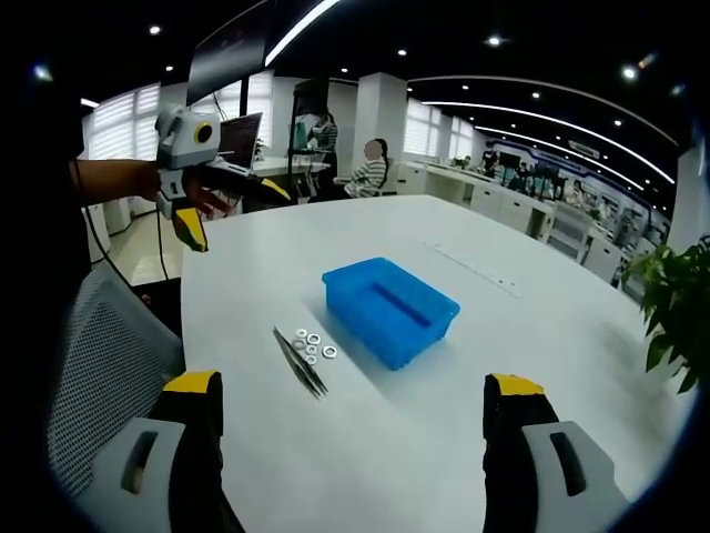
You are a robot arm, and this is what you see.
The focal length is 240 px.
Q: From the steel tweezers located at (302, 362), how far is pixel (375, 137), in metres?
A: Somewhere around 4.251 m.
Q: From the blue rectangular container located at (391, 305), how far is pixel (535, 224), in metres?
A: Somewhere around 2.817 m.
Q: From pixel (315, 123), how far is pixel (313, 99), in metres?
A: Somewhere around 0.262 m.
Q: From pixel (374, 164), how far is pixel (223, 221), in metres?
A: Somewhere around 1.702 m.
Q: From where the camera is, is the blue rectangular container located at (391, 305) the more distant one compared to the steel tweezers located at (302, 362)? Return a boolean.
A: true
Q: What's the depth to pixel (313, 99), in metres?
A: Close to 1.527 m.
